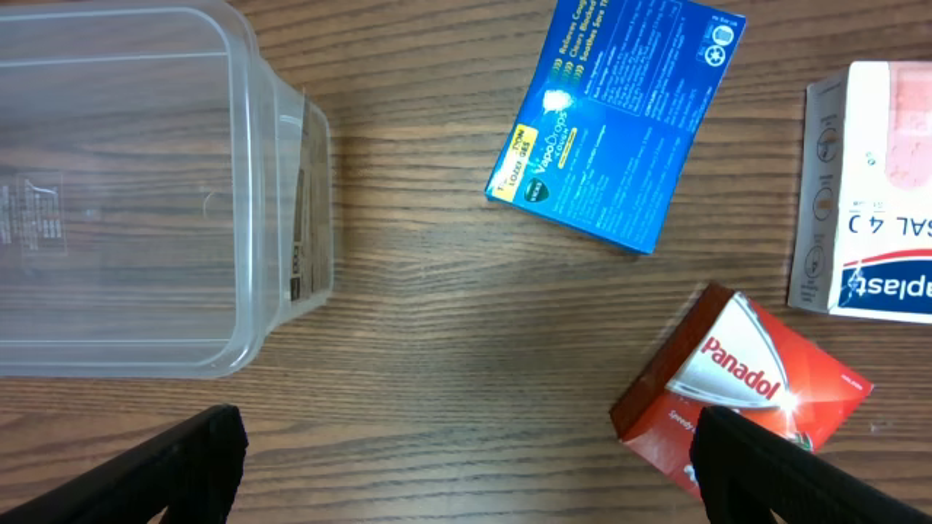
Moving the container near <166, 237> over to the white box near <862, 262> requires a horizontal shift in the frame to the right.
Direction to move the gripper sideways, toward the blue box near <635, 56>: right.
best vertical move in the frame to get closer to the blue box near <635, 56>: up
